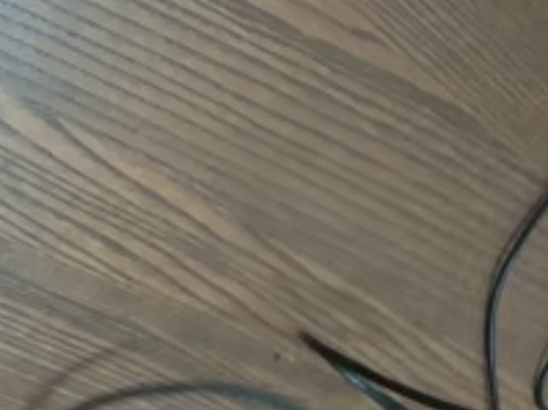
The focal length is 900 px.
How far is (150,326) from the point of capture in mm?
456

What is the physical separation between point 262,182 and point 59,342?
137mm

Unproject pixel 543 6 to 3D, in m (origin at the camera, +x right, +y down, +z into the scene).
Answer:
(0.151, -0.114, 0.592)

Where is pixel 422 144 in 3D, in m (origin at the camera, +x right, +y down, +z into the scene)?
(0.081, -0.033, 0.553)

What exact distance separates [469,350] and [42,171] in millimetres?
343

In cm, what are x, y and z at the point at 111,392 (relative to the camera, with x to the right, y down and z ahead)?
(-8.2, 9.5, 44.9)

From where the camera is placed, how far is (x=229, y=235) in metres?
0.48

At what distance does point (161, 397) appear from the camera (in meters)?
0.47

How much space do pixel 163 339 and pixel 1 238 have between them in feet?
0.37

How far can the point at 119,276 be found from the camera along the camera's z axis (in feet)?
1.44

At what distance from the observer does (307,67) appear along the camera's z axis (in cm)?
48.6

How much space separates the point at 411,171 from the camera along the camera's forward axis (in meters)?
0.55

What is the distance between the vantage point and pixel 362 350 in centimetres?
56.2

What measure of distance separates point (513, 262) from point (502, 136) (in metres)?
0.09

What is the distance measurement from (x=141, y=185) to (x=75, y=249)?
0.148 feet

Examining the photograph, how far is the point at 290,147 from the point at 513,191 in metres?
0.19

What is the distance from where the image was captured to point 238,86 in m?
0.46

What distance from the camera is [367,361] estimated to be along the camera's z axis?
22.28 inches
